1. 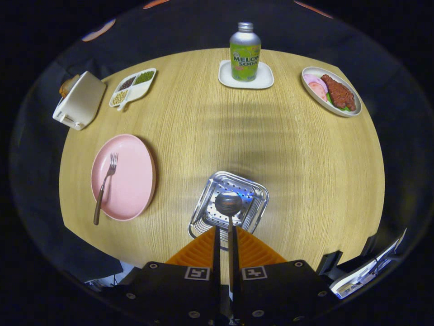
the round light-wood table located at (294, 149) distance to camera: 260 mm
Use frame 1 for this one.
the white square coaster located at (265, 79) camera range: 302 mm
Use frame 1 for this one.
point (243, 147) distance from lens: 275 mm
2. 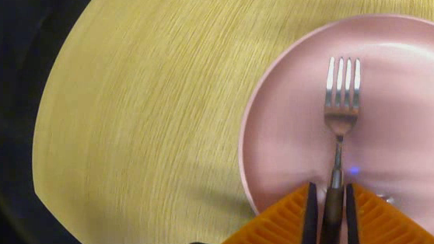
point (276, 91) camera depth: 175 mm
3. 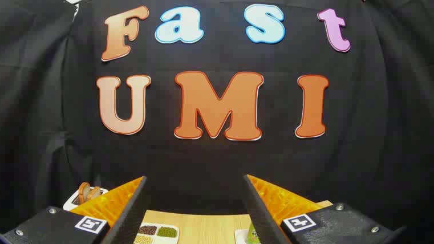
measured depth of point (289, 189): 764 mm
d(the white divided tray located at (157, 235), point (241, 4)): 1136 mm
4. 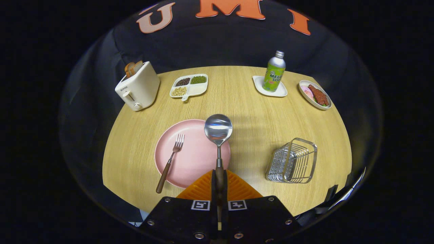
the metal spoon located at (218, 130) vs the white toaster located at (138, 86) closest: the metal spoon
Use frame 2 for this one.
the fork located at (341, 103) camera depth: 164 mm
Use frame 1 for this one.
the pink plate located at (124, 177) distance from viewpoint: 293 mm
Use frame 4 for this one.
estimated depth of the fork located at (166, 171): 231 mm
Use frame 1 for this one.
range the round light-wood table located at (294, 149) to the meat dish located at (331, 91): 231 mm
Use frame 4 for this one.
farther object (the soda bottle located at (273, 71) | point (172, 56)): point (172, 56)
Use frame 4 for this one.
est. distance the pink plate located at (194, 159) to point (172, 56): 709 mm
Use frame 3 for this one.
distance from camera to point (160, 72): 743 mm
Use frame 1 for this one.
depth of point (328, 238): 209 mm
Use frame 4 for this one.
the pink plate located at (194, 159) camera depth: 279 mm
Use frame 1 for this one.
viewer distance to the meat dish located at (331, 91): 249 mm
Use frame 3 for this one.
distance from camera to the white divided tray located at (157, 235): 518 mm
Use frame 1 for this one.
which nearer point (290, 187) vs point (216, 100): point (290, 187)
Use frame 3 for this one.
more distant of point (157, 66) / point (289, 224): point (157, 66)
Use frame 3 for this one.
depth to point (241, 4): 695 mm
